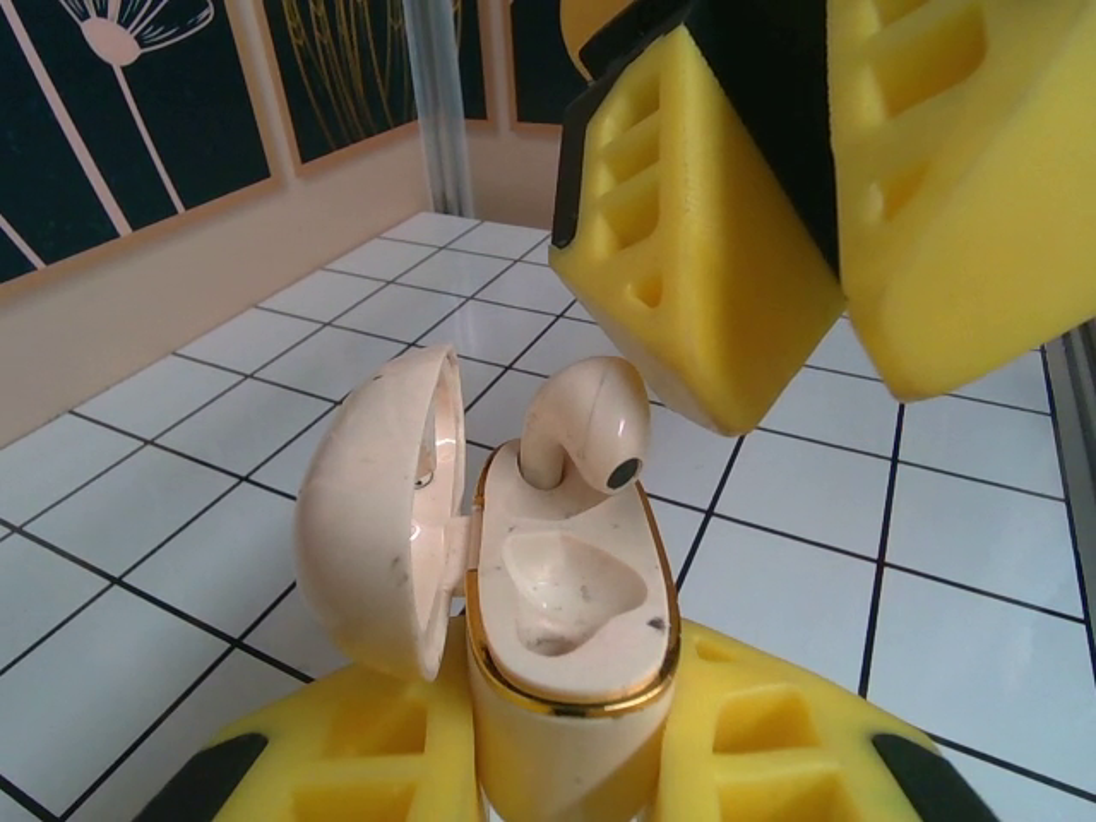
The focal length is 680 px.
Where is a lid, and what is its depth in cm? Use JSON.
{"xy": [382, 547], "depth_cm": 5.8}
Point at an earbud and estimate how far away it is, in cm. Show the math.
Position in the image: (588, 415)
Edges: (527, 419), (648, 428)
Apparent span = sqrt((648 - 527)^2 + (428 - 419)^2) = 121 px
True span: about 1.6 cm
Depth = focal length * true span / apparent span = 680 * 1.6 / 121 = 9.0 cm
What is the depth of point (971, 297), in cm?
6.3
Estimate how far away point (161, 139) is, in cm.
56.4
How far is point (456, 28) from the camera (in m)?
0.806
